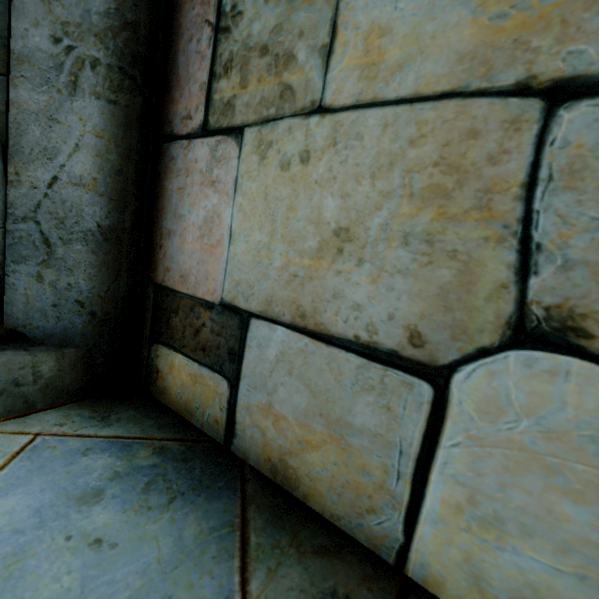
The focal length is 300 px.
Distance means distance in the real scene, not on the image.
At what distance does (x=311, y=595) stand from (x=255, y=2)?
1.14m

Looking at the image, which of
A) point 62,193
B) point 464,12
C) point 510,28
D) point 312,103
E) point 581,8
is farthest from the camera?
point 62,193

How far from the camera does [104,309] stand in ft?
2.80

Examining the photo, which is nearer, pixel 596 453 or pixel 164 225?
pixel 596 453

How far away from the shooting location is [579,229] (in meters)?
0.37

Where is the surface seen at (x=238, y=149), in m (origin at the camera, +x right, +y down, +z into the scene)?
(-0.15, -0.36, 0.71)

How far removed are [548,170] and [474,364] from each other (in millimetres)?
277

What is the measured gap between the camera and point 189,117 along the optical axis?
811 mm

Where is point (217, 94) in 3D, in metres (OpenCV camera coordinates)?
(-0.20, -0.51, 0.75)

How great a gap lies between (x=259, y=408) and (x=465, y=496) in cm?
42

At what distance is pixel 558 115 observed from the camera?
1.26 ft

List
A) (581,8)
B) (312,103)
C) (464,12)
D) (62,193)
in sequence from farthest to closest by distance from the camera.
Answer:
(62,193)
(312,103)
(464,12)
(581,8)

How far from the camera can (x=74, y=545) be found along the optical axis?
0.47m

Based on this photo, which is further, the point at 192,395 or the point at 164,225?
the point at 164,225

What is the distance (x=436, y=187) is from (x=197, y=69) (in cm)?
72

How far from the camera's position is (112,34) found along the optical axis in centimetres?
75

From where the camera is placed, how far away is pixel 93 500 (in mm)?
552

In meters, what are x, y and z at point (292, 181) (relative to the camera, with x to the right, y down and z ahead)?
(-0.01, -0.25, 0.62)

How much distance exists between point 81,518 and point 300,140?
80 centimetres

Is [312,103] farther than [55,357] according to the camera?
No

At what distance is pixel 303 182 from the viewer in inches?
23.9

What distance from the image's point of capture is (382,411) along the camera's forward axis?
0.52 m

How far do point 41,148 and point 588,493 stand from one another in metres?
1.26
